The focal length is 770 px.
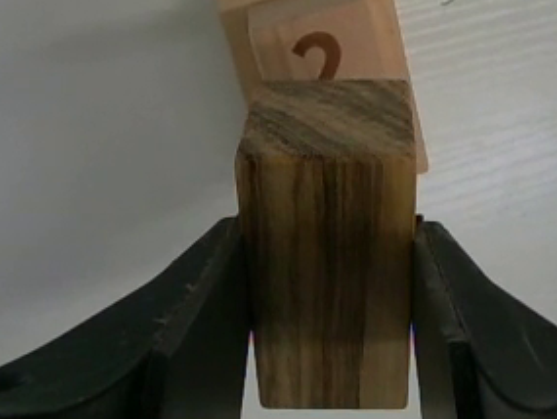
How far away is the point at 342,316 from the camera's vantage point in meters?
0.136

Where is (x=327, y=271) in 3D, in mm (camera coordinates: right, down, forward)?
(8, 10, 130)

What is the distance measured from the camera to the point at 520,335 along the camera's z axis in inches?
3.35

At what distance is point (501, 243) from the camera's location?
11.21 inches

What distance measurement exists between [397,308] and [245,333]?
1.07 inches

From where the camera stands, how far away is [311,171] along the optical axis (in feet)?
0.390

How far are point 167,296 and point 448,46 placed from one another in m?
0.174

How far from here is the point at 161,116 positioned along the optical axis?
25.5 cm

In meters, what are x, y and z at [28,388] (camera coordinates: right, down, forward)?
(-0.022, 0.016, 0.073)

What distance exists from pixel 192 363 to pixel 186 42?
0.163 meters

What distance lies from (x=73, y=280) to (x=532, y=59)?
0.177 m

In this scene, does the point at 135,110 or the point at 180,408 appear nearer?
the point at 180,408

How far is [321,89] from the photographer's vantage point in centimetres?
13.9

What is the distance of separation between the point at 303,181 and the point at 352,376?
0.043m

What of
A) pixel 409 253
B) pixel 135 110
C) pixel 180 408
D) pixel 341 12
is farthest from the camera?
pixel 135 110

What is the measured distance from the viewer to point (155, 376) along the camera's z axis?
0.084 metres

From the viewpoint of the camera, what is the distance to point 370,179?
4.68 inches

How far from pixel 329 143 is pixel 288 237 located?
1.7 centimetres

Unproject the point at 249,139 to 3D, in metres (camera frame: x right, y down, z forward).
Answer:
(-0.005, -0.011, 0.124)

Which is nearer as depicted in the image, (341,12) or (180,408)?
(180,408)

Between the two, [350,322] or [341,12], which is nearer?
[350,322]

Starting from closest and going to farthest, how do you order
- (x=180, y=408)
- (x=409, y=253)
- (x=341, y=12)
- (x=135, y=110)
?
(x=180, y=408)
(x=409, y=253)
(x=341, y=12)
(x=135, y=110)

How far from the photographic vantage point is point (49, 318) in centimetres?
28.5
